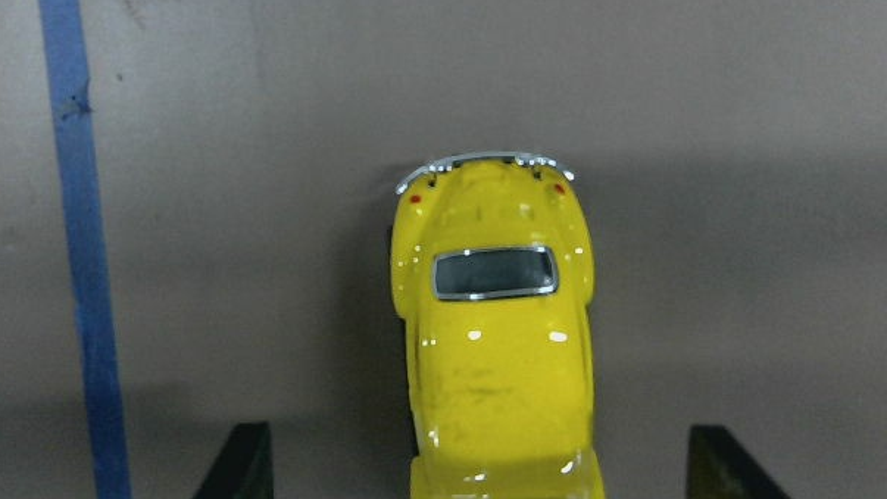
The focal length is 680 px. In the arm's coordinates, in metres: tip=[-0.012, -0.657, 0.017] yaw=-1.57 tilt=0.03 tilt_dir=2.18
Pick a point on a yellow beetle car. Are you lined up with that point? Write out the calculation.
Yellow beetle car: at (490, 245)
Where the gripper would land: (473, 441)
Error right in the image: about 0.004 m
Error up in the image: about 0.049 m
Image right, in the arm's axes = (cos(yaw), sin(yaw)) = (cos(-1.57), sin(-1.57)) = (0.001, -1.000)
Image up, in the arm's axes = (-sin(yaw), cos(yaw)) = (1.000, 0.001)
Move = error right * image right + error up * image up = 0.004 * (0.001, -1.000) + 0.049 * (1.000, 0.001) = (0.049, -0.004) m
Target = tip + move = (-0.012, -0.657) + (0.049, -0.004) = (0.037, -0.661) m
Distance to move = sqrt(0.049^2 + (-0.004)^2) = 0.049 m
Lined up (within 0.02 m)? 0.049 >= 0.02, so no
